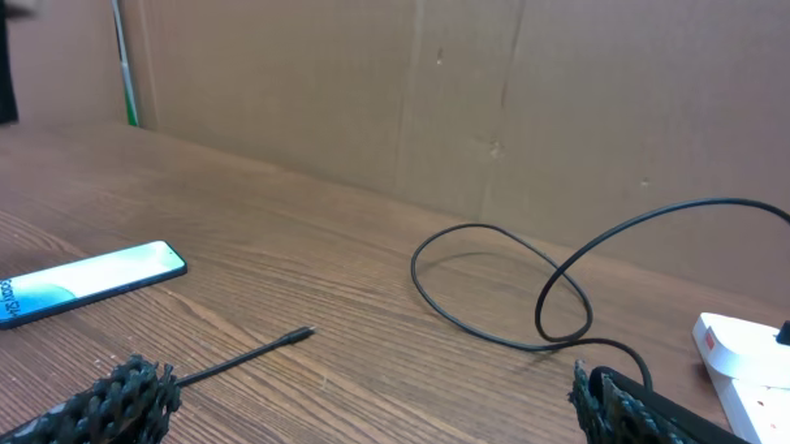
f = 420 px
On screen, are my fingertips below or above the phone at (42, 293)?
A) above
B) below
B

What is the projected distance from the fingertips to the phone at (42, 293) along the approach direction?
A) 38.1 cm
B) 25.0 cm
B

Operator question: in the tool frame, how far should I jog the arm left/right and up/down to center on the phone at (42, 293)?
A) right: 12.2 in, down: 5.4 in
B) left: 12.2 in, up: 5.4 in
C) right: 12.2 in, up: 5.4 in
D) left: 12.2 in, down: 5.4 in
D

